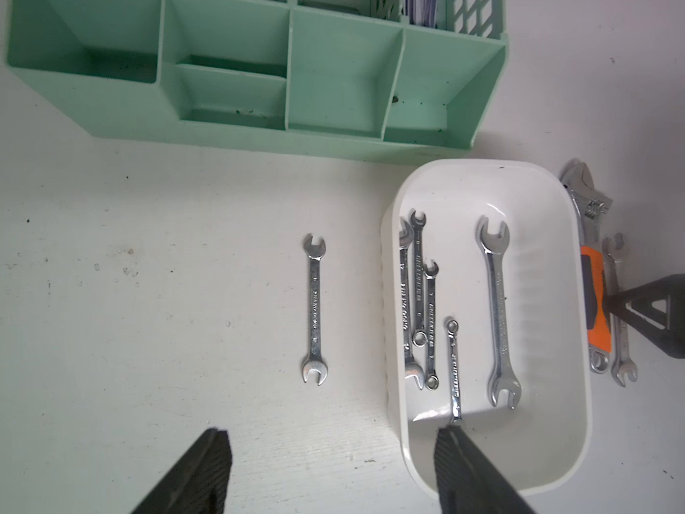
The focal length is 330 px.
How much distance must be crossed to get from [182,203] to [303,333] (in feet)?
0.493

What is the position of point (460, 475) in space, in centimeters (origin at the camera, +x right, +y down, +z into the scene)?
(2.8, 4.9, 8.0)

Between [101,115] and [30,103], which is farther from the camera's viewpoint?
[30,103]

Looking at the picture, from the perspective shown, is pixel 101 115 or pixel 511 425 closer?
pixel 101 115

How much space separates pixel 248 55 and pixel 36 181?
197 millimetres

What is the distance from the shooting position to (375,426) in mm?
302

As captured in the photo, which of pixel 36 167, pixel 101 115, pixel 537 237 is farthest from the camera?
pixel 537 237

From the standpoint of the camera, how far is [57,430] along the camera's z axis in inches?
9.97

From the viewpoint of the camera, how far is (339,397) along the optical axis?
0.297 meters

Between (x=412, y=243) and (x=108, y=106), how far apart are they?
260 millimetres

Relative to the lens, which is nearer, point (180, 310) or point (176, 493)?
point (176, 493)

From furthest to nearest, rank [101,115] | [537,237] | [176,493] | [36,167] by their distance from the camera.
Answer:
[537,237] → [36,167] → [101,115] → [176,493]

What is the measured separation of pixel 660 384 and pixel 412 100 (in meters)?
0.394

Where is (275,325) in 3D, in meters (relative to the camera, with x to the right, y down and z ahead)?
(-0.060, 0.056, 0.290)

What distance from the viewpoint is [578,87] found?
1.214 feet

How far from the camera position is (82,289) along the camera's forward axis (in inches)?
10.34

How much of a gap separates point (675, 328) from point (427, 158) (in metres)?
0.255

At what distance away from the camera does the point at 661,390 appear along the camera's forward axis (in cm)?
36.5

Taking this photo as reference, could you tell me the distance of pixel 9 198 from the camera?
0.840 feet

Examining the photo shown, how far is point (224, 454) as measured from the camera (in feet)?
0.298

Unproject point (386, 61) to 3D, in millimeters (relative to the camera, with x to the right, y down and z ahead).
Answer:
(35, -148, 267)

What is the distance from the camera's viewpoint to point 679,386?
370mm

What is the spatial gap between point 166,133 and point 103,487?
0.883ft
